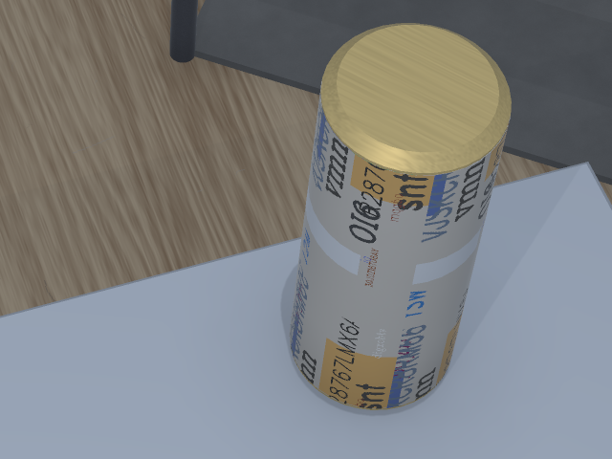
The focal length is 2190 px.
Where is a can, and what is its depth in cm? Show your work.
Pixel: (395, 211)
Opposite edges: (306, 205), (482, 228)
Apparent size = √((482 - 306)² + (228 - 205)²) = 177 px
True size ≈ 5.2 cm
Depth = focal length × true size / apparent size = 2190 × 5.2 / 177 = 64.3 cm
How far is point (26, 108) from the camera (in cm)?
161.6
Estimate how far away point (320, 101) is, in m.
0.603
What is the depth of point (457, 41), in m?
0.612
